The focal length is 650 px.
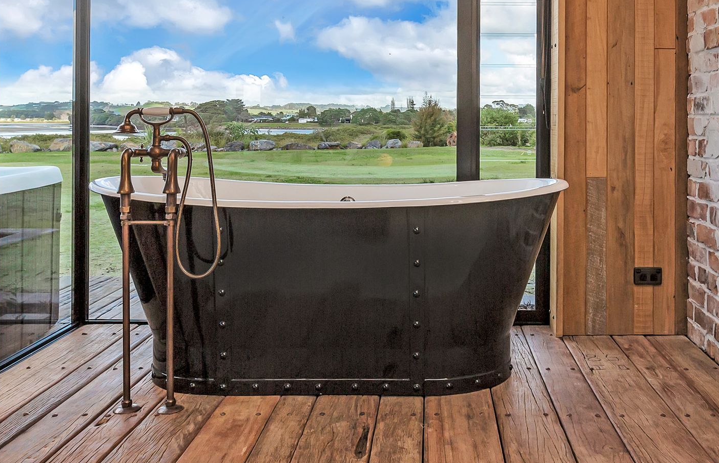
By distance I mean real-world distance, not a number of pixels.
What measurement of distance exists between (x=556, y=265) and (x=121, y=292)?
6.23 ft

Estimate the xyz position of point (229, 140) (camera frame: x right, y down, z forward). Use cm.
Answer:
(-60, -45, 321)

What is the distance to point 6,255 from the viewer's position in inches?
105

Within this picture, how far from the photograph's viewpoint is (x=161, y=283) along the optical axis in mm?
2256

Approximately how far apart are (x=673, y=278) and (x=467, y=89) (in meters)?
1.21

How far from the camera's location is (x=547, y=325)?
2.91 meters

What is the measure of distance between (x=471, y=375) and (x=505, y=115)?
124cm

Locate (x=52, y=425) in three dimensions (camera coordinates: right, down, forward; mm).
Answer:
(-869, 544, 2126)

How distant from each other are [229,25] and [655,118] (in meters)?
2.07

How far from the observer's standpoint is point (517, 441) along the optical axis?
187cm

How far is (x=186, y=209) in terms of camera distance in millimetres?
2159

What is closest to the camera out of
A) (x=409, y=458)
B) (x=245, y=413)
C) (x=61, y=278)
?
(x=409, y=458)

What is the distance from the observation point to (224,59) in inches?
128

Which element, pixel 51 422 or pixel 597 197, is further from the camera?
pixel 597 197

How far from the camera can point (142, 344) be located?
2714 mm

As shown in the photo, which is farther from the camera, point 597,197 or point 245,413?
point 597,197

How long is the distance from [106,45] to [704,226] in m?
2.76

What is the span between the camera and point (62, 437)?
2.05m

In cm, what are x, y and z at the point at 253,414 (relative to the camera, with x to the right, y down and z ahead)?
(-30, 54, 212)

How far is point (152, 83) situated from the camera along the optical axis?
128 inches

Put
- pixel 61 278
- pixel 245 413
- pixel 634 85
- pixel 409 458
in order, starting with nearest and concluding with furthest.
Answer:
pixel 409 458 < pixel 245 413 < pixel 634 85 < pixel 61 278

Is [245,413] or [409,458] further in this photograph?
[245,413]

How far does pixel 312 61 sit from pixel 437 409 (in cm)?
184
